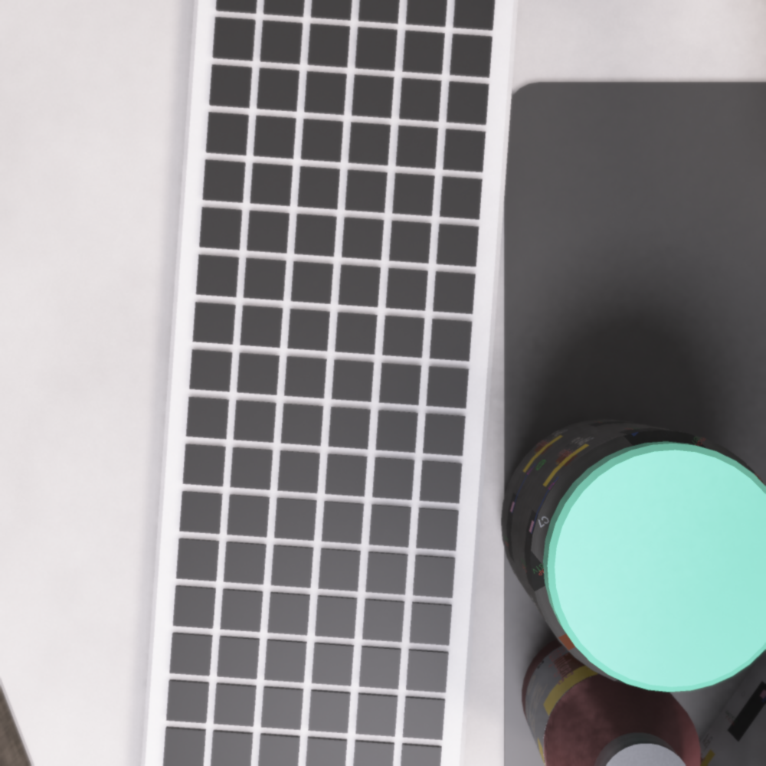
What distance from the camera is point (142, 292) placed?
1.790ft

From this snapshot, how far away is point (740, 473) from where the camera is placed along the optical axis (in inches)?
16.15

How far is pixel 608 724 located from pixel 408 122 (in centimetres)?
24.5

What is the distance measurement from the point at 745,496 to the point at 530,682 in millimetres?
153

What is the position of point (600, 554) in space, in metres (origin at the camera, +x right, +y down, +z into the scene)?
(0.067, 0.053, 0.410)

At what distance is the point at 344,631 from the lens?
0.529 metres

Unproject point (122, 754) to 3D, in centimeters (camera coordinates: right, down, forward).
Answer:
(-10.7, 15.4, 54.7)

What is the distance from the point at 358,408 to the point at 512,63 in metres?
0.152

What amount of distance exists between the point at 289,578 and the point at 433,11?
234 mm

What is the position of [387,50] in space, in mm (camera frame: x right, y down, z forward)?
(2, -132, 528)

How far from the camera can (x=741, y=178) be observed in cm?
54.3

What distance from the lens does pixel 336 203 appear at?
0.528 meters

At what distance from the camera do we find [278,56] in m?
0.528

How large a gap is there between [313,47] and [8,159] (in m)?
0.135

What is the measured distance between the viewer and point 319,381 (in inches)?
20.82

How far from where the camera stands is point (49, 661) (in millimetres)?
547

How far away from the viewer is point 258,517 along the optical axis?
1.736ft

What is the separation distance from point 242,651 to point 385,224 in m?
0.180
